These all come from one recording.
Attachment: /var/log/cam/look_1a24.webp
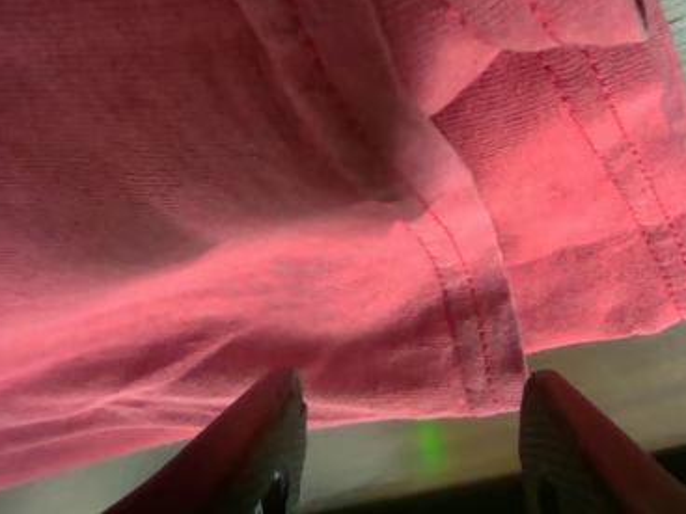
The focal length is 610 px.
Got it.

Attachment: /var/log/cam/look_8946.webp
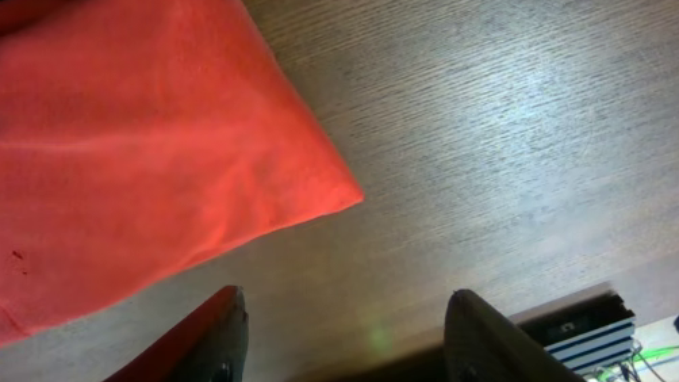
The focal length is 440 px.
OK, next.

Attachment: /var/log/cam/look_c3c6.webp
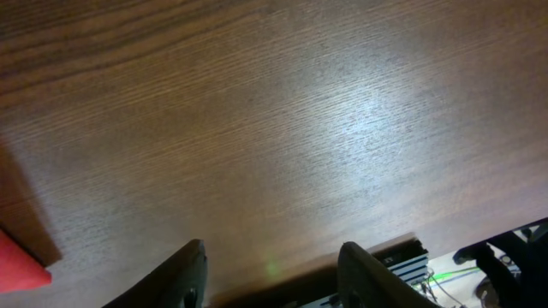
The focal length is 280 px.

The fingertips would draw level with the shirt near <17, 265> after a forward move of one hundred two millimetres.
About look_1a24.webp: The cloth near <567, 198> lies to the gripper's right.
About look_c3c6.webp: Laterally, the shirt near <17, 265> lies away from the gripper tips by two hundred nineteen millimetres left.
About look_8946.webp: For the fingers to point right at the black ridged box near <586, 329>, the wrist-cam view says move down.
